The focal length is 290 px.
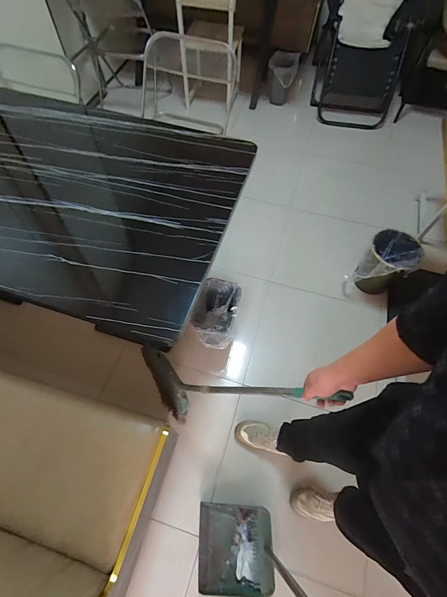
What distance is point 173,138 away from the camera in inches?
43.07

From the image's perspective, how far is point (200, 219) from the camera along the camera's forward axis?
2.878 feet

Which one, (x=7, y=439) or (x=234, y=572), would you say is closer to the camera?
(x=7, y=439)

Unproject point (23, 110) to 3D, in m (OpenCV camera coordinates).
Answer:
(-0.775, -0.725, 1.156)

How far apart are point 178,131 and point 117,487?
3.923 feet

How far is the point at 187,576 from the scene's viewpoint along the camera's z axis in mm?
1005

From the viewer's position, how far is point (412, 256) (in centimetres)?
150.4

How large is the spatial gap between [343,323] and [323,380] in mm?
1146

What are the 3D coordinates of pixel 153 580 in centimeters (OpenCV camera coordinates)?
(-24.0, 96.7, 95.4)

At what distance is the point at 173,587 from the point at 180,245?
1.165m

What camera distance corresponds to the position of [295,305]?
1663mm

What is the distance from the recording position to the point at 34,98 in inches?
46.23

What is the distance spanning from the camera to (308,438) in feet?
3.023

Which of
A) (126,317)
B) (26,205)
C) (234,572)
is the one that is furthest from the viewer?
(234,572)

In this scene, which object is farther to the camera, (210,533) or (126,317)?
(210,533)

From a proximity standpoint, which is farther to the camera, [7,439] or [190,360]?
[190,360]

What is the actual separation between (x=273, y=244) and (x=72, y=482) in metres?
1.865

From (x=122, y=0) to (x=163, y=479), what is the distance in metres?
2.773

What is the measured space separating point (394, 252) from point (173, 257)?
1.259m

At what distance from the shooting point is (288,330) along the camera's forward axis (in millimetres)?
1674

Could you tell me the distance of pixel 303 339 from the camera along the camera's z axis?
166.6cm

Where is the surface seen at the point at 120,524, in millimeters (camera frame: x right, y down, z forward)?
(-281, 615, 763)

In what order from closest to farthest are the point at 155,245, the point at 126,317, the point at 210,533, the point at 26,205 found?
the point at 126,317, the point at 155,245, the point at 26,205, the point at 210,533
